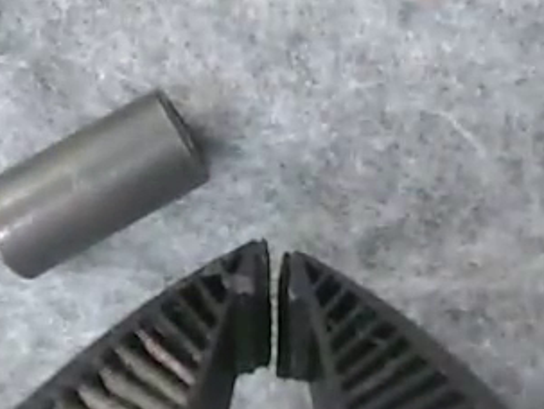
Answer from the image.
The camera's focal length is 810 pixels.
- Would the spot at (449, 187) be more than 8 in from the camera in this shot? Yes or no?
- No.
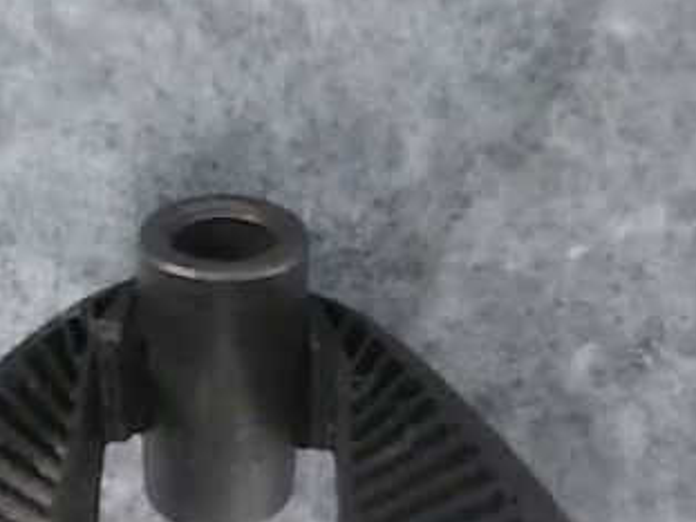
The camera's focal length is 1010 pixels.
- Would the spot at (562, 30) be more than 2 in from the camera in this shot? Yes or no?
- Yes.
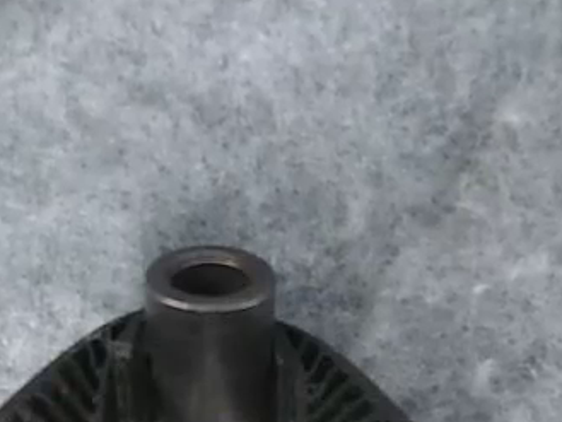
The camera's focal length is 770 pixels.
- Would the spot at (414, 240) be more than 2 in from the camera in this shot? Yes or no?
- Yes.
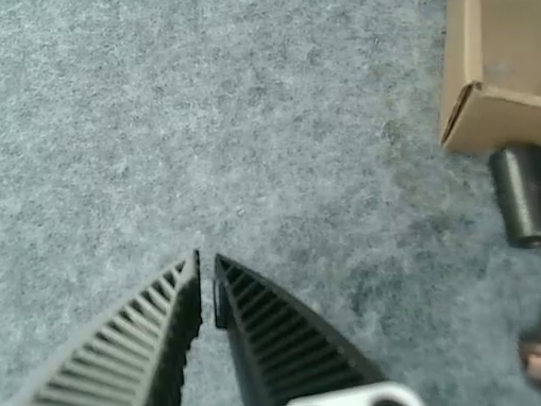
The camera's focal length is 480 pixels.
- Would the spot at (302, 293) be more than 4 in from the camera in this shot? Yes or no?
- Yes.
